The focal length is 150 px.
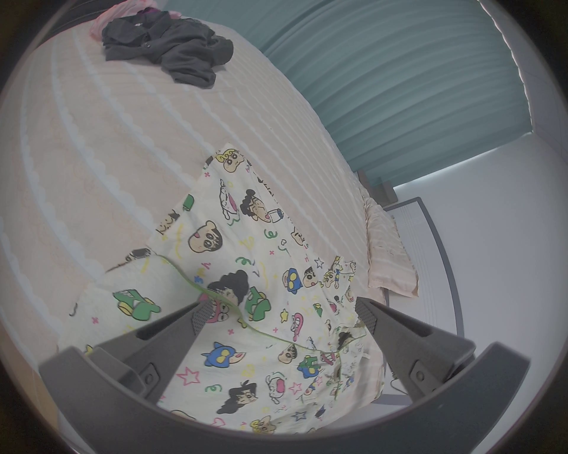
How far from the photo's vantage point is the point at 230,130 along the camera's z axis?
0.872 feet

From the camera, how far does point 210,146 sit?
224 mm

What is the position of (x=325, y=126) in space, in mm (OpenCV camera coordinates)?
(378, -911, 1191)

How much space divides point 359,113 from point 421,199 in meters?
0.929

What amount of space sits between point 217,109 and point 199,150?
13.4 centimetres

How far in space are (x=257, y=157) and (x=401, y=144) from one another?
152.0 centimetres

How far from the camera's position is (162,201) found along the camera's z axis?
152 mm

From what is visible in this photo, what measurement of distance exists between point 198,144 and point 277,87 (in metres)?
0.666

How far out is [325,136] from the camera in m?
0.844

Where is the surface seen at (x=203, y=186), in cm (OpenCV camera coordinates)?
(-10.5, -5.4, 18.3)

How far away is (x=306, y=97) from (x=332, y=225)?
1.240m

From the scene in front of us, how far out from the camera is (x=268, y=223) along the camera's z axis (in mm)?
259

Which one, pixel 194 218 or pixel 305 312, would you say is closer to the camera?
pixel 194 218

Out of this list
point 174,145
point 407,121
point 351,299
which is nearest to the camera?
point 174,145

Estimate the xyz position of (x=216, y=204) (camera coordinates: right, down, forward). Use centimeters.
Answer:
(-8.9, -3.0, 19.2)

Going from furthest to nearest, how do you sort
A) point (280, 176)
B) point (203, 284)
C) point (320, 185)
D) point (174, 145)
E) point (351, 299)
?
1. point (320, 185)
2. point (351, 299)
3. point (280, 176)
4. point (174, 145)
5. point (203, 284)

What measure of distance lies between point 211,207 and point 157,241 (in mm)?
77

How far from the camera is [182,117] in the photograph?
194 mm

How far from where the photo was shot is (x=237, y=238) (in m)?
0.203

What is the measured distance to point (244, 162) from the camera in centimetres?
25.0

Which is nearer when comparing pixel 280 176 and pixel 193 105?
pixel 193 105

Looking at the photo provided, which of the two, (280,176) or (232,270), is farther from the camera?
(280,176)

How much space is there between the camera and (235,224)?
0.677ft
